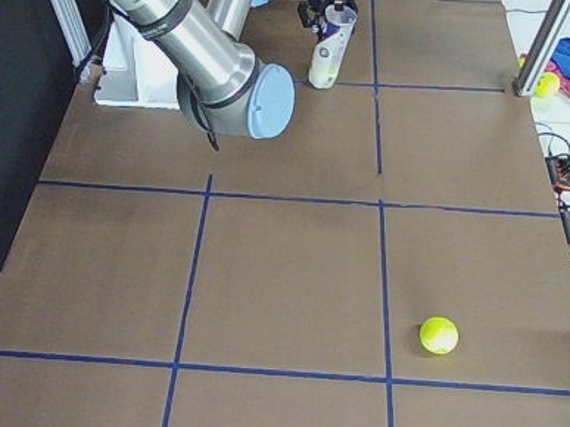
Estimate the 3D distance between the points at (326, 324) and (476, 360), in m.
0.290
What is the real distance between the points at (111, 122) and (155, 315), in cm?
55.9
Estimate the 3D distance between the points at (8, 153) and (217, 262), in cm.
59.5
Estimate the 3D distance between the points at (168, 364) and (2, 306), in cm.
36.6
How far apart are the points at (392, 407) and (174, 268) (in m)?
0.511
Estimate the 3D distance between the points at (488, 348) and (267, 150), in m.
0.663
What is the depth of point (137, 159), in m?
1.316
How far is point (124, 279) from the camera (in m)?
1.129
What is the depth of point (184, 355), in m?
1.034
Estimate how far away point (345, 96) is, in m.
1.447
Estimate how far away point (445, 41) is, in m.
1.578
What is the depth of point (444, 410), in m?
0.980
